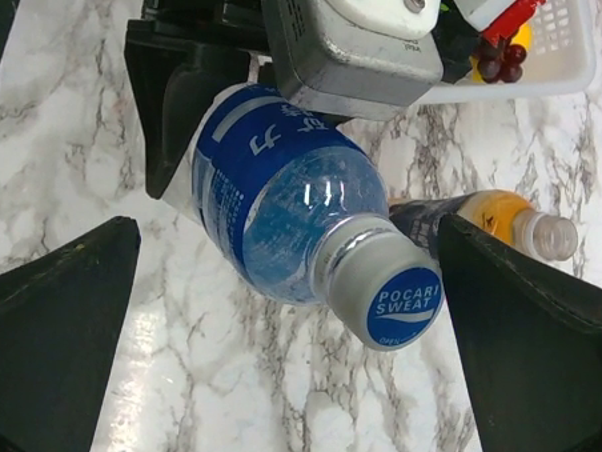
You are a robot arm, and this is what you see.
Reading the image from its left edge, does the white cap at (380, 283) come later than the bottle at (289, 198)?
yes
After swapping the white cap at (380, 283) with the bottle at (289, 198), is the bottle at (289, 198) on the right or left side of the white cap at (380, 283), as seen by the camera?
right
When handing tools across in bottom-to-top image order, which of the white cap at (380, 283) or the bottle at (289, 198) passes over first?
the white cap
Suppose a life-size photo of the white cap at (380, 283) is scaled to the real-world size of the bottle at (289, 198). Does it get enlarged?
yes
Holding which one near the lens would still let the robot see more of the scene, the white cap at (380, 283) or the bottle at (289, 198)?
the white cap
